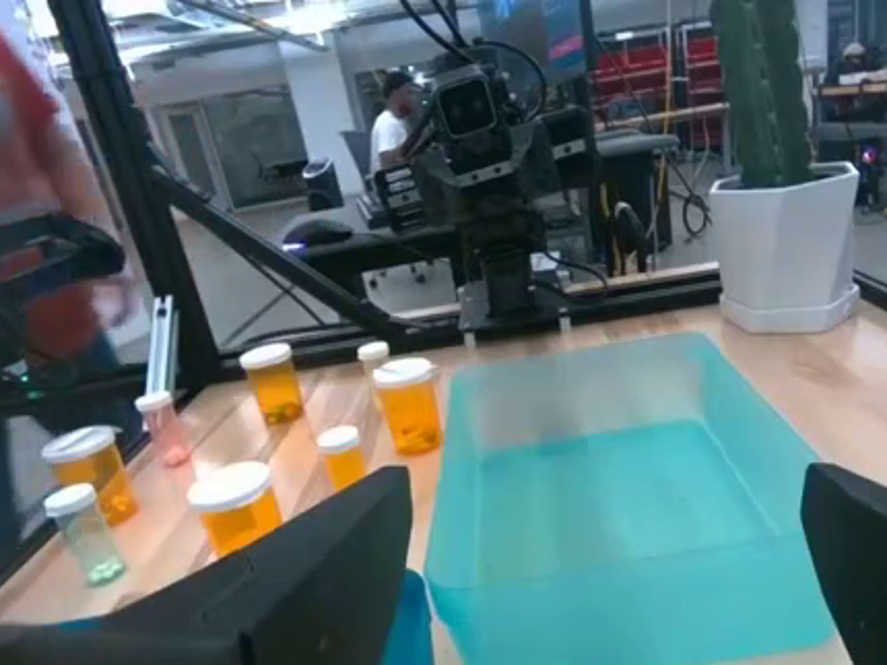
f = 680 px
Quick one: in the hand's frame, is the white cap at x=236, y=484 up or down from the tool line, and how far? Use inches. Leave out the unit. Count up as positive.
-5.3

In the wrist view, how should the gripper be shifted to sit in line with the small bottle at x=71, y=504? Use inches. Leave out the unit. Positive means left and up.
11.7, -6.4

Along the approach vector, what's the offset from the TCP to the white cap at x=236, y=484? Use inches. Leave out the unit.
9.5

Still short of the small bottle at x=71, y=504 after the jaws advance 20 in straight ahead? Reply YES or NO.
NO

